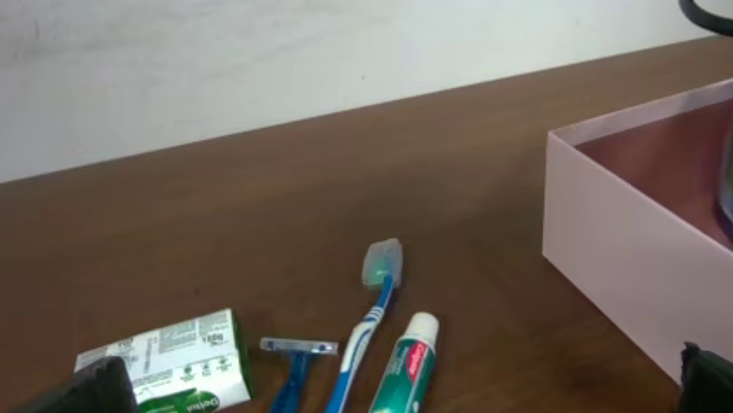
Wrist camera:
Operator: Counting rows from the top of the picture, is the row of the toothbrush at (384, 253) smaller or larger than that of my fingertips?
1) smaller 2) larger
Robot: 1) smaller
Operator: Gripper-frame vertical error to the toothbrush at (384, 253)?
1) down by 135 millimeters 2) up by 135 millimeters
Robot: 1) down by 135 millimeters
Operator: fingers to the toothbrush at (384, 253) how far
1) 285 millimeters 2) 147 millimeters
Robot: 1) 285 millimeters
